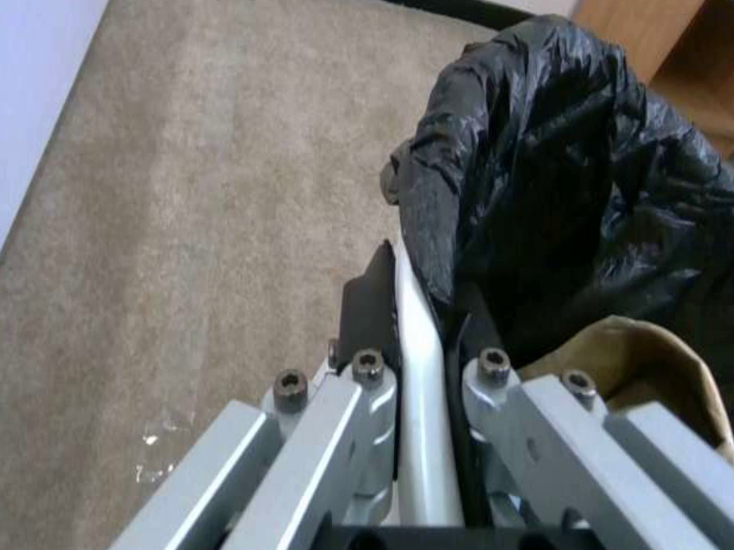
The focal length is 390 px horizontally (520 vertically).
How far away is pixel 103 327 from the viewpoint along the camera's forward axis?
0.450 metres

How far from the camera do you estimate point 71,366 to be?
423 mm

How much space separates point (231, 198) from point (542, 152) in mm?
501

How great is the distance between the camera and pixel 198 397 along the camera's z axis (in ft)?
1.441

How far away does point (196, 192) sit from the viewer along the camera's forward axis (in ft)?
1.866

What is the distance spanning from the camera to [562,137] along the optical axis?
16.6 cm

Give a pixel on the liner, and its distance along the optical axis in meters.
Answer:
(576, 186), 0.183 meters

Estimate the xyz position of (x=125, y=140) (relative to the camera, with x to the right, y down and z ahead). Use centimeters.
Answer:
(-36.5, -15.3, 58.1)

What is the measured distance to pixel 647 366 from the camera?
0.590 feet

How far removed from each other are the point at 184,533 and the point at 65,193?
60.3cm

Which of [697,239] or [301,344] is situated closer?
[697,239]

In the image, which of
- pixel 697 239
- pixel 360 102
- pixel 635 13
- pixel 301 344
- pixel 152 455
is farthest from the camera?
pixel 635 13

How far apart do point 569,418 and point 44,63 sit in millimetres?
691

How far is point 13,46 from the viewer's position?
456 mm

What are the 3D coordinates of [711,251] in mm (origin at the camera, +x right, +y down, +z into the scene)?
(167, -8, 184)

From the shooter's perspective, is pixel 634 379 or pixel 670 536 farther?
pixel 634 379

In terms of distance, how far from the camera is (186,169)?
584 millimetres

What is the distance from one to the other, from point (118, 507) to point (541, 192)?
429 millimetres
